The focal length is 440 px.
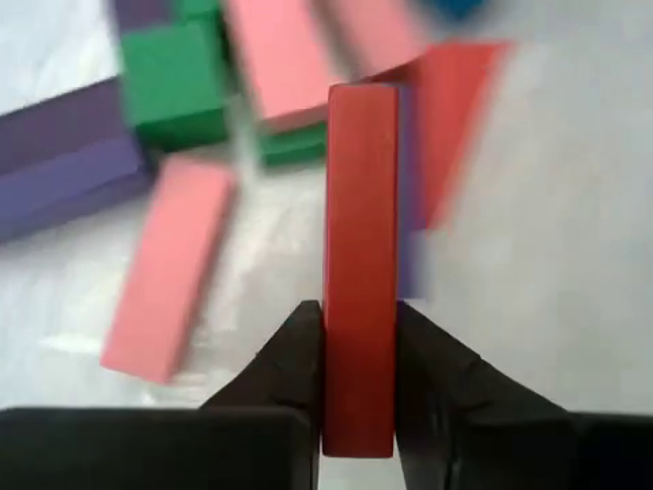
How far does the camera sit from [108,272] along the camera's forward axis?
0.151 metres

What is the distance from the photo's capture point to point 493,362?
164 mm

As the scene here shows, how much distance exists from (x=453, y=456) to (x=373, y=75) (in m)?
0.127

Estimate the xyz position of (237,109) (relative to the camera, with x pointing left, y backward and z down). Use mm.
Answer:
(33, -161, -50)

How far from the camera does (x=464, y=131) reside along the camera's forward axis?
140 millimetres

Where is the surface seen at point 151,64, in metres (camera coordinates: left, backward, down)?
(0.053, -0.129, -0.054)

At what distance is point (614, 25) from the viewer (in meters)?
0.182

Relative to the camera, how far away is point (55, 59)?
0.157 meters

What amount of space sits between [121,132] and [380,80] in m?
0.088

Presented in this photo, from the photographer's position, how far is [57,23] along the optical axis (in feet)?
0.518

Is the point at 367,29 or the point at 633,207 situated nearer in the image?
the point at 367,29

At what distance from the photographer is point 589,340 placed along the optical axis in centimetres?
16.9

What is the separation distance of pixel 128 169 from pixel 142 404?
0.265 feet

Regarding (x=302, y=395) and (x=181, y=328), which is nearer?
(x=302, y=395)

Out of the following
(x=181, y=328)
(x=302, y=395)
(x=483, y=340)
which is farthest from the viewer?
(x=483, y=340)

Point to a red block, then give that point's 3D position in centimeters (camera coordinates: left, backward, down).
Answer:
(362, 259), at (-0.7, -8.4, 0.3)

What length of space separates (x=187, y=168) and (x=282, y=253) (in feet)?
0.146

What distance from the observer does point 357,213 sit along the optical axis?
3.33 inches
